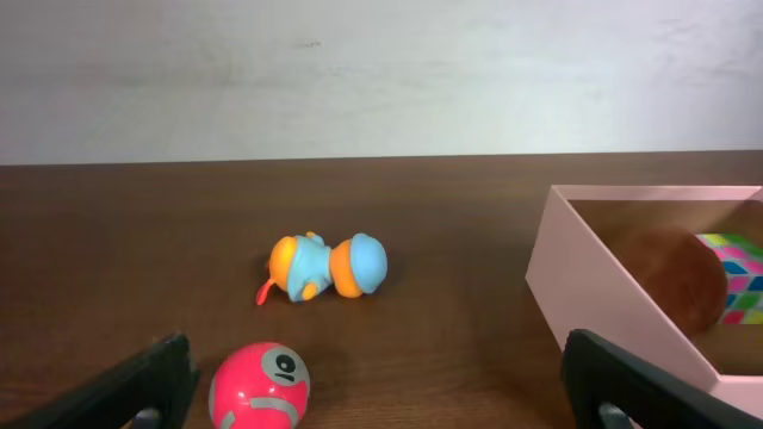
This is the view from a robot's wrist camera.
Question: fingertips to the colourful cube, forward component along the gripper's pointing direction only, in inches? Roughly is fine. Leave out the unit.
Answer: 8

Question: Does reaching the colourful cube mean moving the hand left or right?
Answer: right

